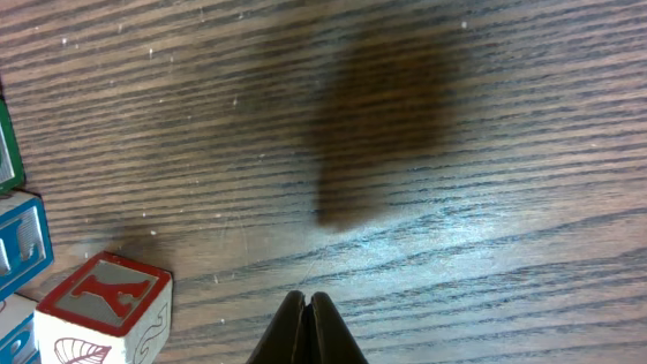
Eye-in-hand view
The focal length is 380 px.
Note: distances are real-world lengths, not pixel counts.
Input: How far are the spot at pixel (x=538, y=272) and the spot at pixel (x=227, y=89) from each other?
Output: 10.2 cm
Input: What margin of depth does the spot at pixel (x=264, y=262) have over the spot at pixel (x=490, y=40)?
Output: 3.6 cm
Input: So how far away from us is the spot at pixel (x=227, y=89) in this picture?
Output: 10.1 cm
